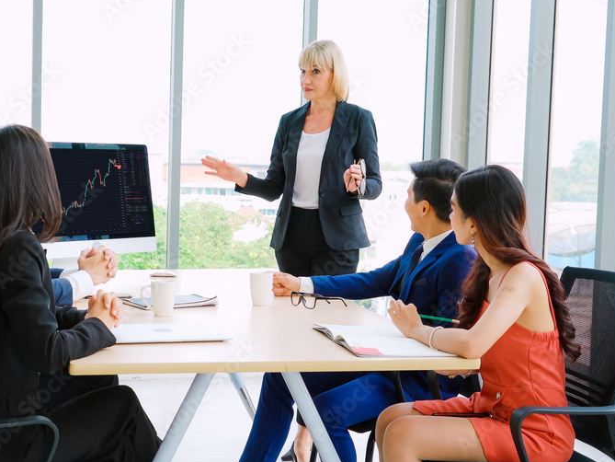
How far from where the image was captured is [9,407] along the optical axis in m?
1.40

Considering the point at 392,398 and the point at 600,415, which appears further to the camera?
the point at 392,398

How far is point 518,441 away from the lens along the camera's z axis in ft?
5.04

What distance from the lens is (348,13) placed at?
4246mm

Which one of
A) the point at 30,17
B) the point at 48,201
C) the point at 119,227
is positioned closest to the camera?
the point at 48,201

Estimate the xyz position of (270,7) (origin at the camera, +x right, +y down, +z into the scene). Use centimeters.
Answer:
(-23, -138, 412)

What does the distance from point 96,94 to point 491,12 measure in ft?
8.10

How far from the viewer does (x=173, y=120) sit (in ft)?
13.2

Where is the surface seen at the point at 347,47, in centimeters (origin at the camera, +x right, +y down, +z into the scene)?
(25, -116, 427)

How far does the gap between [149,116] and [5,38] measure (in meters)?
0.93

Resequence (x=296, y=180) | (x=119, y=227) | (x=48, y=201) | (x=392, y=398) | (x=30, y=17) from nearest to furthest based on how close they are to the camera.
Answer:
(x=48, y=201)
(x=392, y=398)
(x=119, y=227)
(x=296, y=180)
(x=30, y=17)

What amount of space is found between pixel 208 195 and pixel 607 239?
2217 millimetres

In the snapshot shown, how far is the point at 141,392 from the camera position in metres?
3.69

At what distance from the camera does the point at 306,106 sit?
128 inches

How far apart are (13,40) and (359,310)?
282 cm

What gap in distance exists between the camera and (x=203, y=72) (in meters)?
4.04

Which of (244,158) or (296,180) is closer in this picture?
(296,180)

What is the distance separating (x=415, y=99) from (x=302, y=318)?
9.40 ft

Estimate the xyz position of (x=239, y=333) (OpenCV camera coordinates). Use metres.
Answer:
(-0.17, 0.26, 1.70)

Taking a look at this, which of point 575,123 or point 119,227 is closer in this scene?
point 119,227

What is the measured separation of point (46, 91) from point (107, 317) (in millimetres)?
2664

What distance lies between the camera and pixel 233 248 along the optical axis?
13.8 feet

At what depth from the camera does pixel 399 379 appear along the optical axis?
6.64 feet
